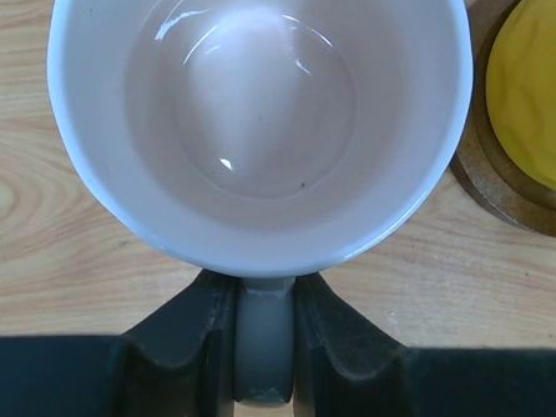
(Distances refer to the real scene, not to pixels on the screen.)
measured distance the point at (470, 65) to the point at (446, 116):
1 centimetre
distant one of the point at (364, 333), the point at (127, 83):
the point at (127, 83)
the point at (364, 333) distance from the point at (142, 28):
9 centimetres
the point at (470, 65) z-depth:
10 centimetres
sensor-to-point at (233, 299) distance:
10 centimetres
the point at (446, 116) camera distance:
10 centimetres
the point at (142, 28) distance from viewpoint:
12 centimetres
